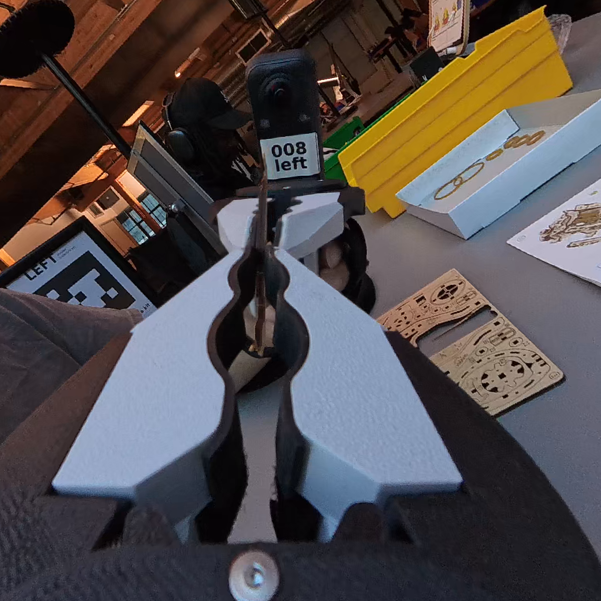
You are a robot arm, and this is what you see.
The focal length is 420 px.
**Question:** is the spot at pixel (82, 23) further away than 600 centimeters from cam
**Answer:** No.

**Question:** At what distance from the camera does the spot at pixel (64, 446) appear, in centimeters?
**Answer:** 6.7 centimeters.

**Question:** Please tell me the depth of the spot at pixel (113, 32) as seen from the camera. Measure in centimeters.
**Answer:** 448.3 centimeters.

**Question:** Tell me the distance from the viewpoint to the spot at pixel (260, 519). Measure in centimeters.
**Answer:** 29.0 centimeters.

